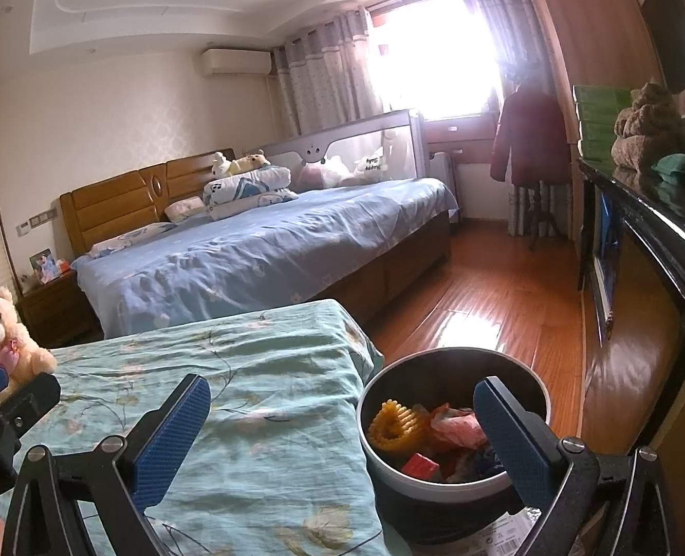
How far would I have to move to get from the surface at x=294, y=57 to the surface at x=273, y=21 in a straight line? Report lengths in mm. I get 469 millimetres.
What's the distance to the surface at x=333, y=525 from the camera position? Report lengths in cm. About 16.4 centimetres from the camera.
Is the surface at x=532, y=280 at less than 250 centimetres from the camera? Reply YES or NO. YES
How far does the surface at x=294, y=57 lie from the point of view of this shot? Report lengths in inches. Roughly 102.2 inches from the viewpoint.
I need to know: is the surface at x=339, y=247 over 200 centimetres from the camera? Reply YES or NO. NO
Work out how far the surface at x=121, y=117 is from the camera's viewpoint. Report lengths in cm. I'd say 178.4 centimetres.
